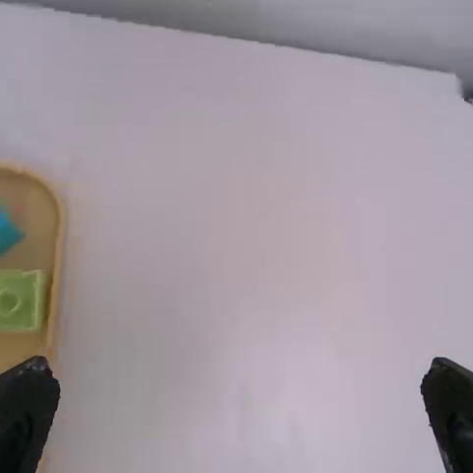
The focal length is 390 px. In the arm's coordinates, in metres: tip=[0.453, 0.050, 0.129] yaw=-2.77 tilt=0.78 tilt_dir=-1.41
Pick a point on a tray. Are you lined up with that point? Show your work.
Tray: pixel (57, 245)
Going straight down, the gripper lands at: (187, 367)
Offset right in the image ≈ -0.083 m
Offset up in the image ≈ 0.072 m
Image right, in the arm's axes = (cos(yaw), sin(yaw)) = (cos(-2.77), sin(-2.77)) = (-0.932, -0.363)
Image up, in the arm's axes = (-sin(yaw), cos(yaw)) = (0.363, -0.932)
Move = offset right × image right + offset up × image up = -0.083 × (-0.932, -0.363) + 0.072 × (0.363, -0.932) = (0.103, -0.037) m
Goal = tip + move = (0.453, 0.050) + (0.103, -0.037) = (0.556, 0.013) m
Distance to move = √(0.103² + (-0.037)²) = 0.109 m
Lined up (within 0.02 m)? 0.109 ≥ 0.02, so no
